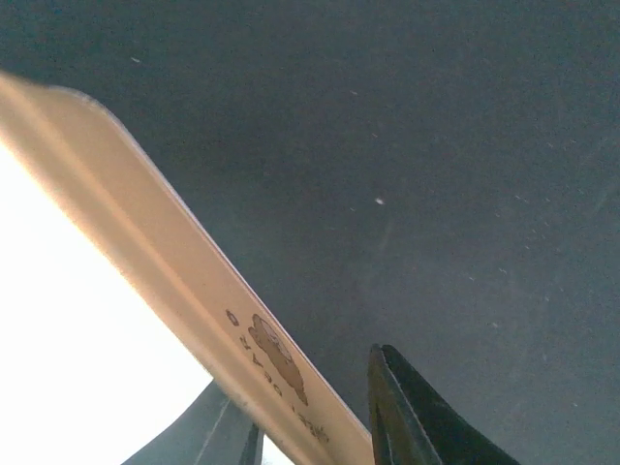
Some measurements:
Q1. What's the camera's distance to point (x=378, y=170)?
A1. About 11.4 cm.

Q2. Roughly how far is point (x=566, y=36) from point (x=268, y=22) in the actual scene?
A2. About 9.1 cm.

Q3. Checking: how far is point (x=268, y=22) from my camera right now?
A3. About 10.0 cm.

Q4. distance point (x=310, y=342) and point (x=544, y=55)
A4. About 11.5 cm.

